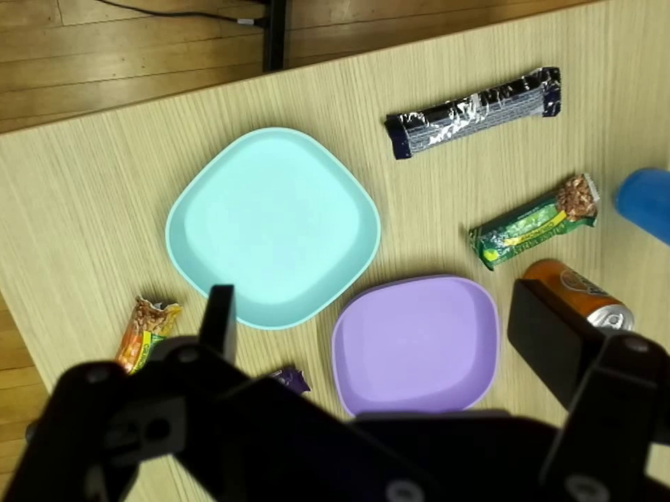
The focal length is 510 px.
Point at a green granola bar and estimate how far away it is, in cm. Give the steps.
Position in the image: (562, 210)
Endpoints: (478, 256), (597, 194)
Span in the image = √((597 - 478)² + (256 - 194)²) = 134 px
True span ≈ 13.3 cm
Distance = focal length × true span / span in the image = 510 × 13.3 / 134 = 50.6 cm
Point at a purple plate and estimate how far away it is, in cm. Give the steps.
Position in the image: (417, 328)
Endpoints: (332, 347), (499, 342)
Span in the image = √((499 - 332)² + (347 - 342)²) = 167 px
True span ≈ 18.6 cm
Distance = focal length × true span / span in the image = 510 × 18.6 / 167 = 56.8 cm
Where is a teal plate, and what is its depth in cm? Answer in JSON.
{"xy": [274, 227], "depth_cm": 51.9}
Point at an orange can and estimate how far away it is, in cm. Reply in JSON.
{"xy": [597, 305], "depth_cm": 47.3}
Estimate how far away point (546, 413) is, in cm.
64.2
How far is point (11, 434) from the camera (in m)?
1.477
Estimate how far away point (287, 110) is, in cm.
47.6
